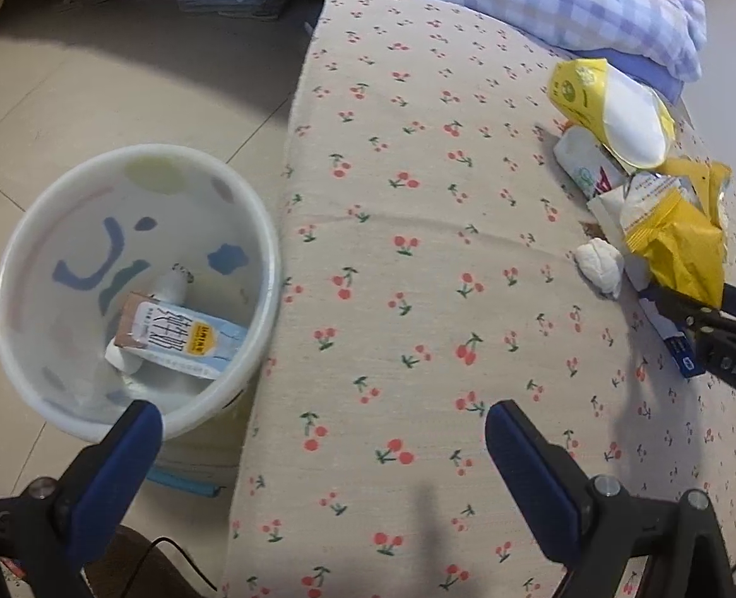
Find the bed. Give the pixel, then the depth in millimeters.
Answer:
(433, 341), 199 millimeters

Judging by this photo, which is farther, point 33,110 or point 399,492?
point 33,110

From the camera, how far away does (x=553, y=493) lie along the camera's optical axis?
2.80 inches

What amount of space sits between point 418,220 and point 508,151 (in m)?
0.106

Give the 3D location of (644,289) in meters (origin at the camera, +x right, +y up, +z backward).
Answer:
(0.209, 0.006, -0.239)

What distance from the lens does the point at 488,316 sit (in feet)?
0.688

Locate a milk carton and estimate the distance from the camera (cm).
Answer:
(178, 341), 29.0 cm

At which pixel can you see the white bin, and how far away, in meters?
(23, 253), 0.175 meters

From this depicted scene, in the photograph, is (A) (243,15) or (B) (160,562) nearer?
(B) (160,562)

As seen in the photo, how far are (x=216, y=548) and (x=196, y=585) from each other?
0.066 metres

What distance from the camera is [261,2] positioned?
678 mm

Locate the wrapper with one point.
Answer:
[676, 240]

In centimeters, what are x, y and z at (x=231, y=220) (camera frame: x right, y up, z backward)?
(-9.0, 5.3, -24.6)

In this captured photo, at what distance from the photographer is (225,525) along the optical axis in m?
0.402

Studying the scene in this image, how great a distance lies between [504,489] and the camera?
7.02 inches

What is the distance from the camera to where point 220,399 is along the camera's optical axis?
0.172 metres

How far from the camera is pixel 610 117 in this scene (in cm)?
20.6

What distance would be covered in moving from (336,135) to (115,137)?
546 mm

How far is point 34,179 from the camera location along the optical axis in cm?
47.6

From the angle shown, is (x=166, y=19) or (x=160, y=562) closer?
(x=160, y=562)

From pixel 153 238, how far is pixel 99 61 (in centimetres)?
69.3
